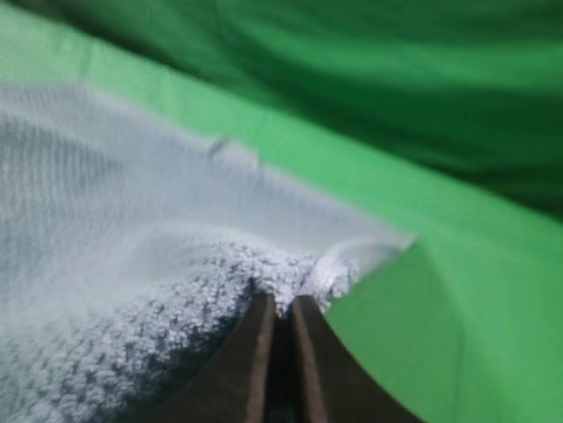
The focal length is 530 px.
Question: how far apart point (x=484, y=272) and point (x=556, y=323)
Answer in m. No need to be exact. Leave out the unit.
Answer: 0.08

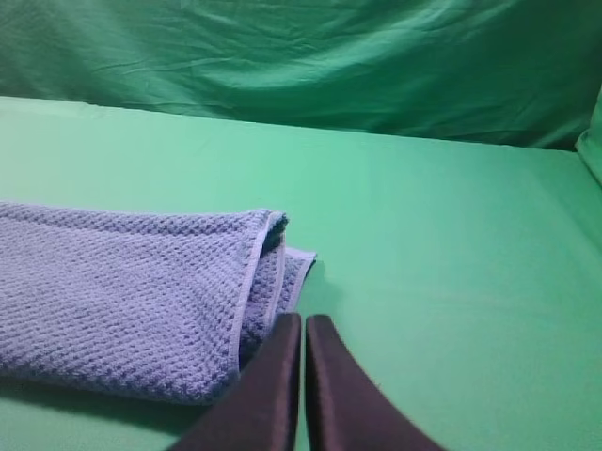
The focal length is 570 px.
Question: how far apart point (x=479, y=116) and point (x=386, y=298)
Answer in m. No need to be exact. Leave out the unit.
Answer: 0.42

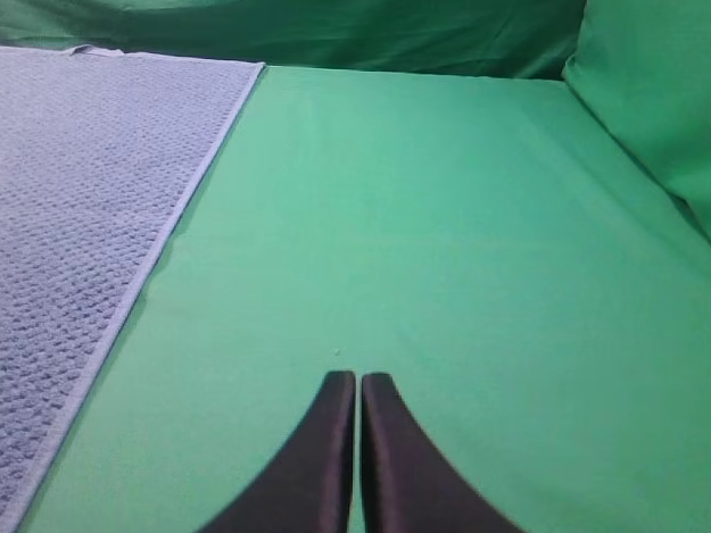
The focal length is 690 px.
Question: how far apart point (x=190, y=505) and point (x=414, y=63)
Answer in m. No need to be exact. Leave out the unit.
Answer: 0.62

